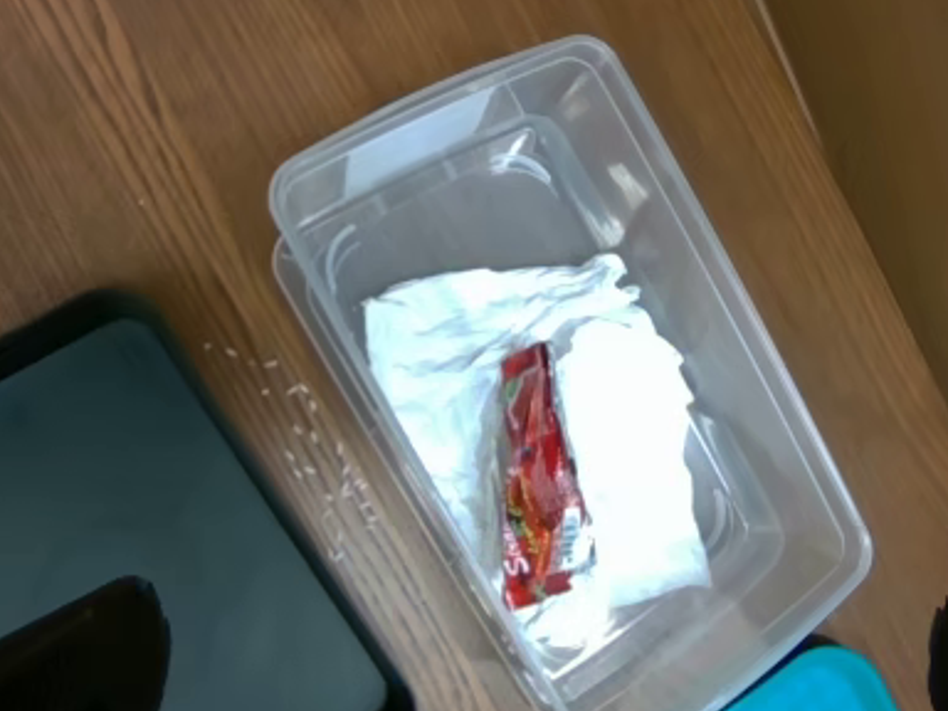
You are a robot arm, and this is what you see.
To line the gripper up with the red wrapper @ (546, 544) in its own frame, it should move 0.1 in to the left and 8.0 in down.
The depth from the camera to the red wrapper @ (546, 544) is 16.2 in.
